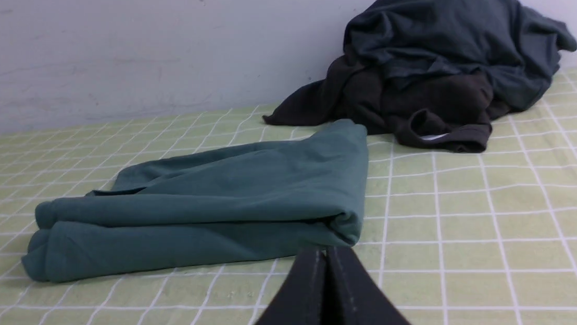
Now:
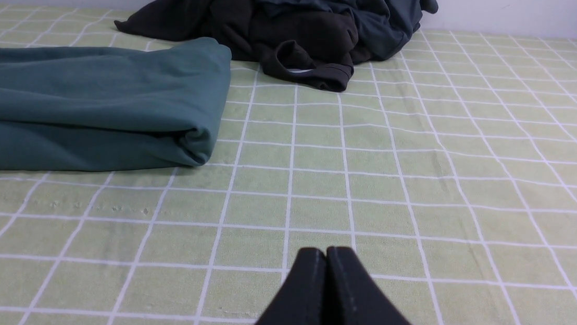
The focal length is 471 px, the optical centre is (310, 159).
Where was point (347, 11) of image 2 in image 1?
[478, 69]
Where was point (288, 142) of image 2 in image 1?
[432, 213]
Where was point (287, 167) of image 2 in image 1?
[435, 240]
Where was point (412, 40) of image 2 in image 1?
[553, 84]
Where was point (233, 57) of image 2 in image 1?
[368, 132]
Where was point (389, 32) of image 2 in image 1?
[526, 82]
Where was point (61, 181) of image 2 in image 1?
[235, 271]
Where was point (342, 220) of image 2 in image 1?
[503, 295]
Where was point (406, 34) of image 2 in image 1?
[546, 80]
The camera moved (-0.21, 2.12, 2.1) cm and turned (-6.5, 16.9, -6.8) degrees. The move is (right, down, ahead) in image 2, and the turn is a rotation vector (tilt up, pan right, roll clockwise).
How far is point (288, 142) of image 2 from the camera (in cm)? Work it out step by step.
Match in image 1: (432, 213)
Lens distortion: small
With the camera's turn undone = (432, 213) rotated by (6.5, -16.9, 6.8) degrees = (286, 164)
Disparity in y = 164 - 142 = 22 px
Pixels from centre = 164 - 159 = 5 px
Depth = (focal length * move down - pixels from centre * move ahead) / disparity = (471 * 2.12 - 5 * 2.1) / 22 = (998.52 - 10.5) / 22 = 988.02 / 22 = 44.9 cm
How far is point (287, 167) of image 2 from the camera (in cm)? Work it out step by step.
Match in image 1: (435, 240)
Lens distortion: small
With the camera's turn undone = (435, 240) rotated by (6.5, -16.9, 6.8) degrees = (286, 189)
Disparity in y = 189 - 167 = 22 px
Pixels from centre = 189 - 159 = 30 px
Depth = (focal length * move down - pixels from centre * move ahead) / disparity = (471 * 2.12 - 30 * 2.1) / 22 = (998.52 - 63) / 22 = 935.52 / 22 = 42.5 cm
